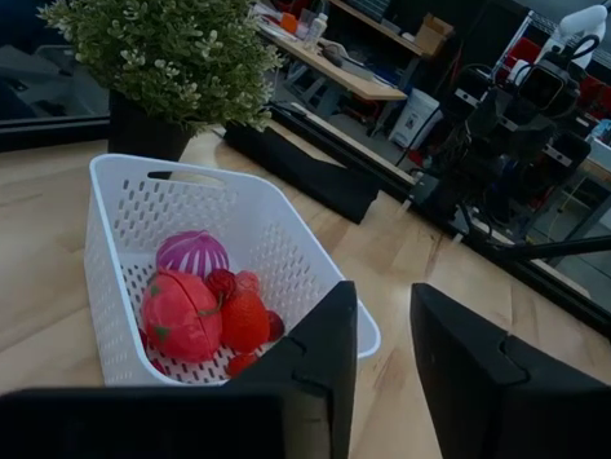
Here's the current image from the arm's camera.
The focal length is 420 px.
Which is closer to the camera if you compare pixel <38, 329> and pixel <538, 173>? pixel <38, 329>
When you look at this picture and think about how far things are from the camera, which would you say is nearer, pixel <363, 163> or pixel <252, 325>? pixel <252, 325>
Pixel <172, 75> — depth? 33.6 cm
Could you work out the distance between pixel <252, 325> and pixel <172, 75>? 20.2 cm
Give me the range from the camera to pixel <256, 279>. 36.0 cm
